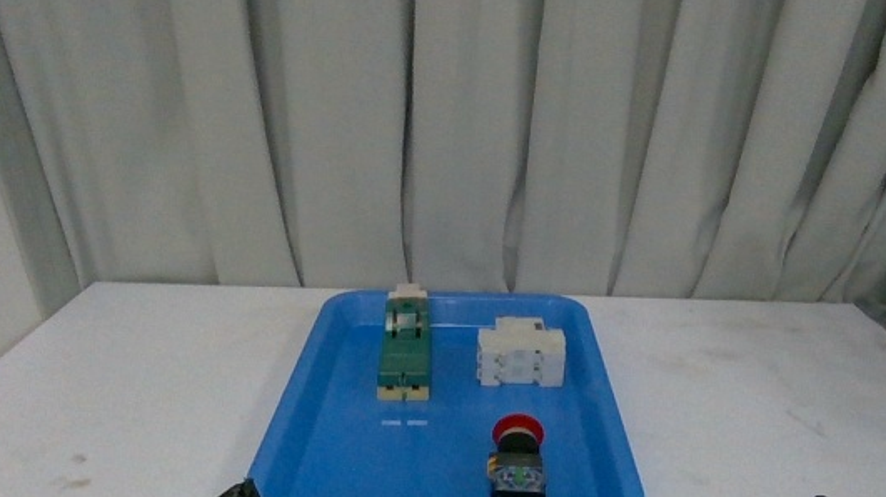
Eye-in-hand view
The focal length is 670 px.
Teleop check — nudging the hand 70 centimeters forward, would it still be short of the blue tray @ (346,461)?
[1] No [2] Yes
[1] No

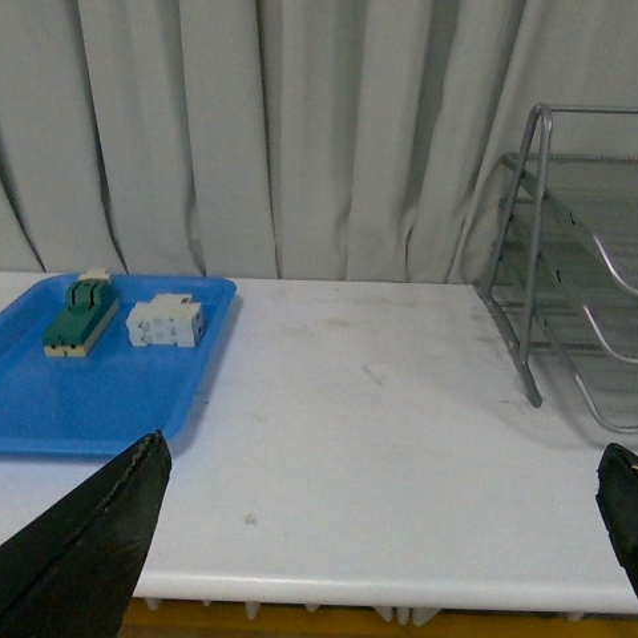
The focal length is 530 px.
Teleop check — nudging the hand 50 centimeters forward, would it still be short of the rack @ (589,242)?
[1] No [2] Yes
[1] No

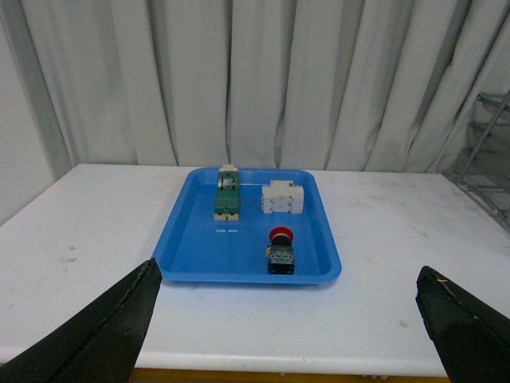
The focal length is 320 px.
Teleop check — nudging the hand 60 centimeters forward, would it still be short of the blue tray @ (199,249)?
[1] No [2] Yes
[1] No

